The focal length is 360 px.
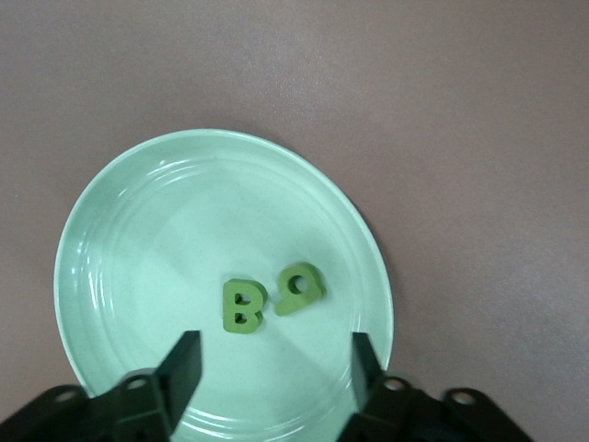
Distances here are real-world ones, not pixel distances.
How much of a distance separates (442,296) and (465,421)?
11.1 cm

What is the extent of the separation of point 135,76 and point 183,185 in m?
0.07

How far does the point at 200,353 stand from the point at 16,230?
0.19 metres

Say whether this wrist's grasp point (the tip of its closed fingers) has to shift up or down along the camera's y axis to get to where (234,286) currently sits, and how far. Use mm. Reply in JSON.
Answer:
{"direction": "up", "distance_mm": 26}

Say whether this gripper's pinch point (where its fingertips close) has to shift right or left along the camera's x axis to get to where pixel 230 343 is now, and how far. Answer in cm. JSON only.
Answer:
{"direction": "left", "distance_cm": 3.1}

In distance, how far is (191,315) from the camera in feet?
0.74

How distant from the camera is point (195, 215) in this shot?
8.47 inches

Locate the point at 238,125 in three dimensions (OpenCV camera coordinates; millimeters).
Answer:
(-34, -58, 207)

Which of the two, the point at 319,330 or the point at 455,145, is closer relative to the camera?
the point at 455,145

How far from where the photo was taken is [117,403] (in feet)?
0.34

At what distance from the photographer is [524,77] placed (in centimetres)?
17.7

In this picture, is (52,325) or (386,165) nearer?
(386,165)

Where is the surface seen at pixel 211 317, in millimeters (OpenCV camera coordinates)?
(-54, 58, 222)

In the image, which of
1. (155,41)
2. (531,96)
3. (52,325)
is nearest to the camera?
(531,96)

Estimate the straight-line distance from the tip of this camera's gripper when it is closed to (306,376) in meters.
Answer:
0.06

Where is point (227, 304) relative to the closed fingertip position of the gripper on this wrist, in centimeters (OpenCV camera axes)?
(-3.0, -1.6, 4.4)

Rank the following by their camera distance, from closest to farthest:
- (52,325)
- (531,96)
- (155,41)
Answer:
1. (531,96)
2. (155,41)
3. (52,325)

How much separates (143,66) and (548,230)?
24.6 centimetres

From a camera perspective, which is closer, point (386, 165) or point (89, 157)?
point (386, 165)

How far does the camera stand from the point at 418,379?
20.6cm

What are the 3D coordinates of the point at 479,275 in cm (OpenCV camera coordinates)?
(9.9, 2.8, 19.3)

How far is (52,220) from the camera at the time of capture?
240mm

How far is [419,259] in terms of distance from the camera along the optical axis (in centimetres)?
19.8

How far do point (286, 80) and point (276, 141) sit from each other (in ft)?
0.11

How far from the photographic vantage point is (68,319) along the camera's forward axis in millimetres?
218

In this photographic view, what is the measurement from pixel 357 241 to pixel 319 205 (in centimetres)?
2.8

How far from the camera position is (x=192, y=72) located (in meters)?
0.21
